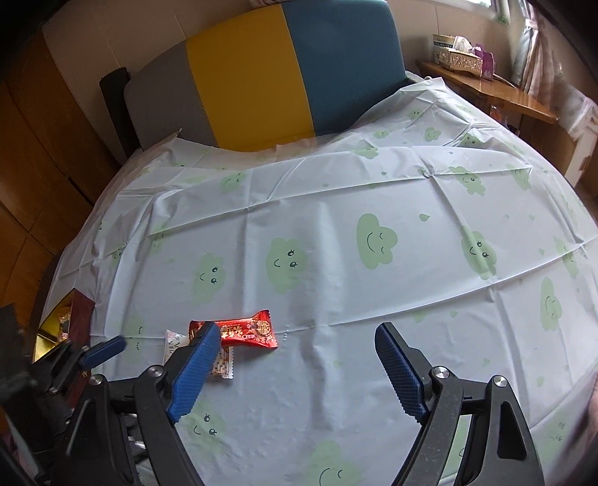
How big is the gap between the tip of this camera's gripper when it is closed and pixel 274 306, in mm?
91

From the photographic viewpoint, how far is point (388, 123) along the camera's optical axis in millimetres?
550

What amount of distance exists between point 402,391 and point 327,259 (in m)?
0.167

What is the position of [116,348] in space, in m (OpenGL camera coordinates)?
(-0.184, -0.088, -0.168)

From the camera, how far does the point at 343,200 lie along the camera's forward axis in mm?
268

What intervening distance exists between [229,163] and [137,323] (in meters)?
0.557

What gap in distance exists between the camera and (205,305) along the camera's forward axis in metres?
0.234

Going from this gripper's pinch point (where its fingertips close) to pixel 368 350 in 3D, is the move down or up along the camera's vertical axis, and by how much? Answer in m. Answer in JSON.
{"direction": "down", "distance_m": 0.038}

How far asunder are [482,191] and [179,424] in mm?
453

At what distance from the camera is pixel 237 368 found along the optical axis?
191 millimetres

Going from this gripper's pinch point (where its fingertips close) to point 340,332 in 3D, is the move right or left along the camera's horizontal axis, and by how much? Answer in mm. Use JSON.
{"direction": "right", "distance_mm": 37}

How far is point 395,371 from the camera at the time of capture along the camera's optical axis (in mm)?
84

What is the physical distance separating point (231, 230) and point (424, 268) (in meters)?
0.227

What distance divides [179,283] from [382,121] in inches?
27.08

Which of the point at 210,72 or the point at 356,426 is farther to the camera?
the point at 210,72

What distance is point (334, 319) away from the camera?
0.647 feet

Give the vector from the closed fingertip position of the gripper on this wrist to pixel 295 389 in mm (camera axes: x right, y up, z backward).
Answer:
(-2, -70, -42)

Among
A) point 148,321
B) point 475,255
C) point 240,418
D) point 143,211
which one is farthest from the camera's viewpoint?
point 143,211

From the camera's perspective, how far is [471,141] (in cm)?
32.2

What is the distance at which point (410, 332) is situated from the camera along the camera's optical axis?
17.4cm

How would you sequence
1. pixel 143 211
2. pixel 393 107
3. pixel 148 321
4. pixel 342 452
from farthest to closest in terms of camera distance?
1. pixel 393 107
2. pixel 143 211
3. pixel 148 321
4. pixel 342 452

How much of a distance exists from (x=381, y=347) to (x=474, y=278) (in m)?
0.159

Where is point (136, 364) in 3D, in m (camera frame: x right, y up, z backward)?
(-0.192, -0.124, -0.206)

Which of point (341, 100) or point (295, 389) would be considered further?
point (341, 100)

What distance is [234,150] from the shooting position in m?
0.790

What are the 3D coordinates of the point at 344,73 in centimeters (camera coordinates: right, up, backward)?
(15.5, 61.9, -56.0)
